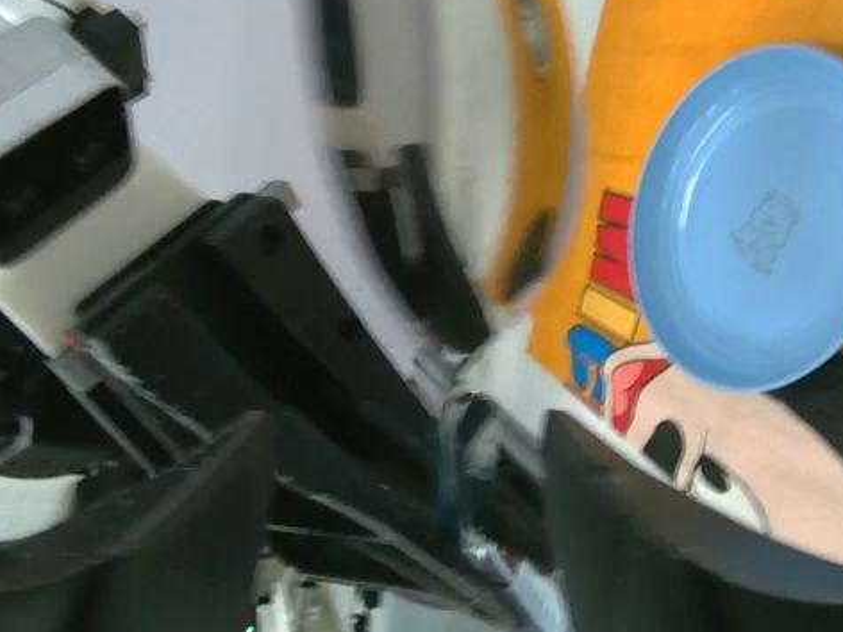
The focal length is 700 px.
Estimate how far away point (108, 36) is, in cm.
15.0
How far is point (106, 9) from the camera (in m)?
0.154
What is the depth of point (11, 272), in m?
0.171
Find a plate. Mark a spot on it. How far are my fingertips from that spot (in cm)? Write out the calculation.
Where the fingertips would meet: at (409, 418), depth ≈ 14.9 cm
Plate: at (774, 191), depth ≈ 41.2 cm
Ahead = object depth - fingertip depth = 41.2 - 14.9 = 26.3 cm
Right of the fingertips ≈ 21.0 cm
Down from the fingertips ≈ -9.8 cm
Distance = √(ahead² + right² + down²) = √(26.3² + 21.0² + (-9.8)²) = 35.1 cm
